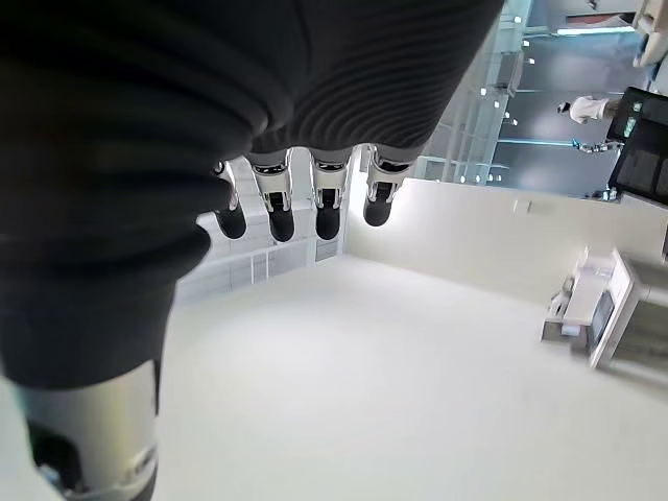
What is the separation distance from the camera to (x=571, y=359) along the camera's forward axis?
128.5 cm

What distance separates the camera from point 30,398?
0.054m

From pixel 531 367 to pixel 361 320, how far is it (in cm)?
66.1

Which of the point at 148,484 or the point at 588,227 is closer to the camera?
the point at 148,484

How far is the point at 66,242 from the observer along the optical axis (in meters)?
0.046

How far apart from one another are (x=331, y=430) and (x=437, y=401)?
36.4 cm

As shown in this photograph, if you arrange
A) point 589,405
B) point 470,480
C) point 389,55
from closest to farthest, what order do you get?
1. point 389,55
2. point 470,480
3. point 589,405

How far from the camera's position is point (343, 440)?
878 mm

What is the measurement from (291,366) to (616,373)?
3.957 feet

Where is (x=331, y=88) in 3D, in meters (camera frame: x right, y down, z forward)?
(0.003, -0.034, 0.063)

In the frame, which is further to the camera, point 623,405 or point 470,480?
point 623,405

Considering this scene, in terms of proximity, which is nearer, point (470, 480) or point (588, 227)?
point (470, 480)

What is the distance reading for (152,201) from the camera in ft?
0.162

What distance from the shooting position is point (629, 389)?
1130 millimetres

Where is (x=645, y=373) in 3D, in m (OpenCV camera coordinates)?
(1.230, 0.402, 1.218)

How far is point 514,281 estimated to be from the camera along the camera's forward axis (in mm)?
1841

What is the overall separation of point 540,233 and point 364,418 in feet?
4.732

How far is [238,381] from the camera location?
1070 millimetres

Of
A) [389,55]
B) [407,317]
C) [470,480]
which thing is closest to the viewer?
[389,55]

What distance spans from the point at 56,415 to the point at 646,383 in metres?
1.701

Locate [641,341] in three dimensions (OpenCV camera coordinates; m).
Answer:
(1.229, 0.288, 1.237)

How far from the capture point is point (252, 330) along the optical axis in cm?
135.0

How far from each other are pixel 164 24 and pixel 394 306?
5.355 ft
